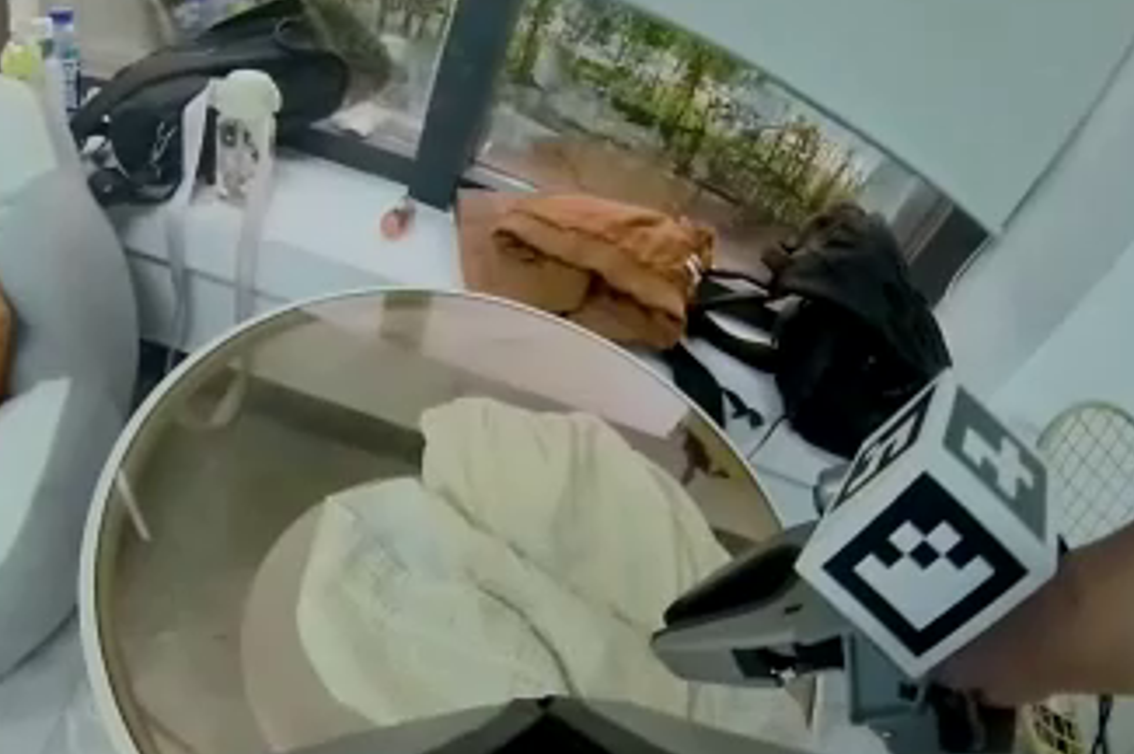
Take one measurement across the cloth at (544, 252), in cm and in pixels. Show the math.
True size ≈ 35.1 cm
Endpoints: (458, 231), (691, 289)
Apparent size = √((691 - 458)² + (289 - 231)²) = 240 px
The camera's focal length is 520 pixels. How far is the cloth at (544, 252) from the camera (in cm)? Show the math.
Depth = focal length × true size / apparent size = 520 × 35.1 / 240 = 76.0 cm
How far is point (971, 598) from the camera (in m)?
0.149
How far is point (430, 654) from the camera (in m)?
0.295
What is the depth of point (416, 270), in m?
0.714
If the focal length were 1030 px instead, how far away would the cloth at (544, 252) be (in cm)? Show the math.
Depth = focal length × true size / apparent size = 1030 × 35.1 / 240 = 150.6 cm
